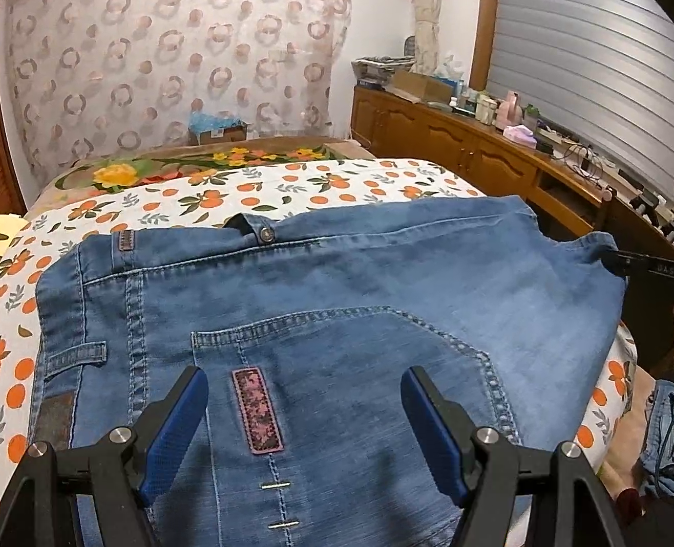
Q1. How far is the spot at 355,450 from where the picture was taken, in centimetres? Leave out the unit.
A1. 12.5

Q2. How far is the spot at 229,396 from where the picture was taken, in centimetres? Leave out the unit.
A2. 13.6

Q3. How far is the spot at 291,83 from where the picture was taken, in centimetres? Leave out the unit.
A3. 174.2

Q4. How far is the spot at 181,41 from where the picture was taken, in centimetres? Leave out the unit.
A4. 126.4

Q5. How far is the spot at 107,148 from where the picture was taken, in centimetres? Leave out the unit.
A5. 141.0

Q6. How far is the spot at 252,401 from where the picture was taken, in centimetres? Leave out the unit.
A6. 13.6

